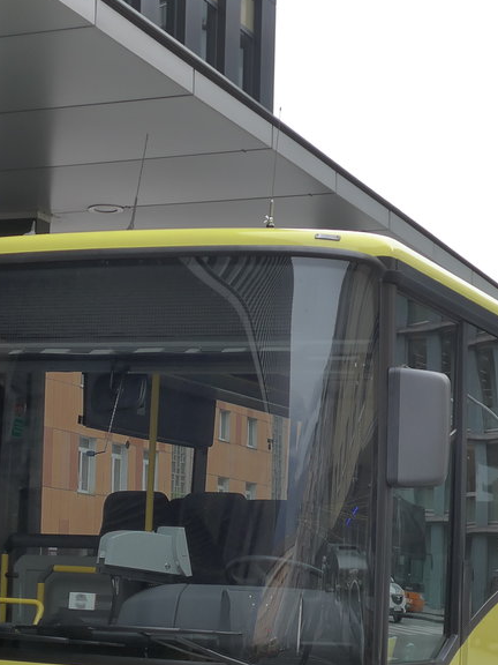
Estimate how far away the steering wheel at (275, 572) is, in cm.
577.0
